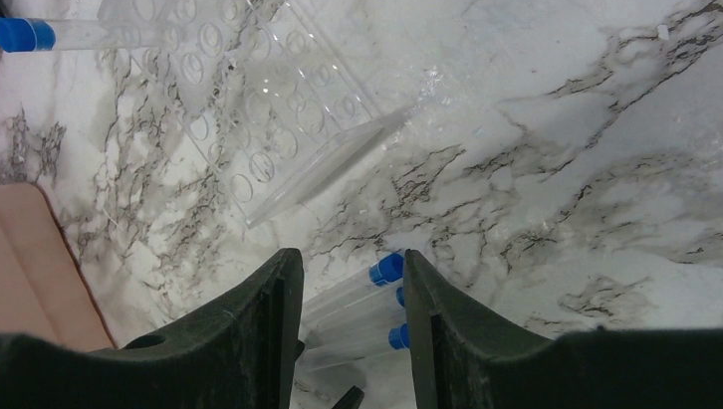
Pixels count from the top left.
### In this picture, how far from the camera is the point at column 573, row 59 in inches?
6.0

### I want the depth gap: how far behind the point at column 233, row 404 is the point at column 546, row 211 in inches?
4.0

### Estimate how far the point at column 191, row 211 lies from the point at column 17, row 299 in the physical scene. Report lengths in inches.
7.3

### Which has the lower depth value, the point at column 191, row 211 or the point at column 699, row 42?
point at column 699, row 42

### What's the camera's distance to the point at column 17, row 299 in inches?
13.6

